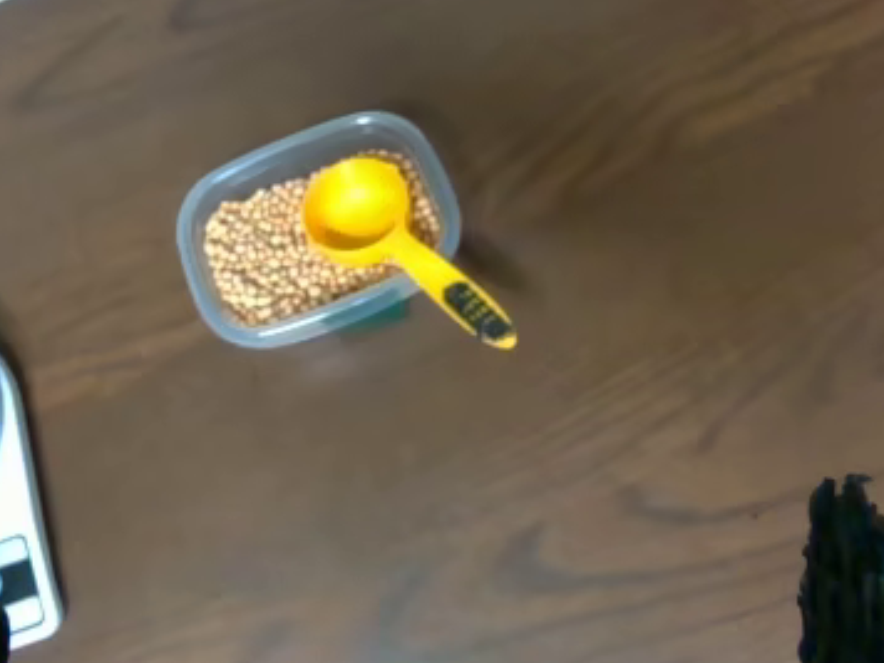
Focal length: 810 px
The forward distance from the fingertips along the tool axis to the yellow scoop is 0.394 meters.
